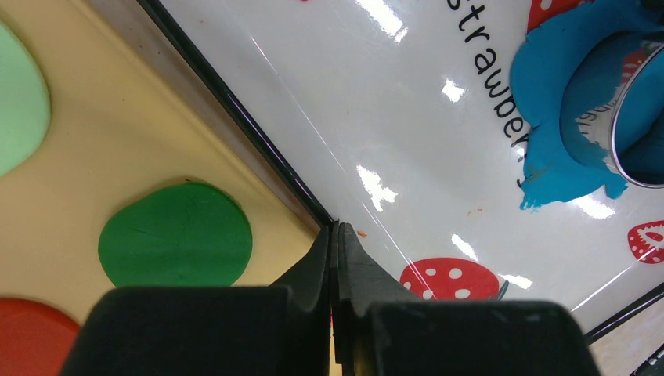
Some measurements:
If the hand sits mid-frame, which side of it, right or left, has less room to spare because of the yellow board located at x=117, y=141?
Left.

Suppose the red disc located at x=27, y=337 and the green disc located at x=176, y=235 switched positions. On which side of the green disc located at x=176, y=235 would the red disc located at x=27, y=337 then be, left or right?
Right.

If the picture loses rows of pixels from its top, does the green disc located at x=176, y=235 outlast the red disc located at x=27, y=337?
No.

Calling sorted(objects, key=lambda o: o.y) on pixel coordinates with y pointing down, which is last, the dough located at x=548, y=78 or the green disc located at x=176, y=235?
The green disc.

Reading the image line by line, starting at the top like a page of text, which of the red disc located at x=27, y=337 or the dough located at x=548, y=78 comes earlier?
The dough.

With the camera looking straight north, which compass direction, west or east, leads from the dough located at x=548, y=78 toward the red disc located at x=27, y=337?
West.

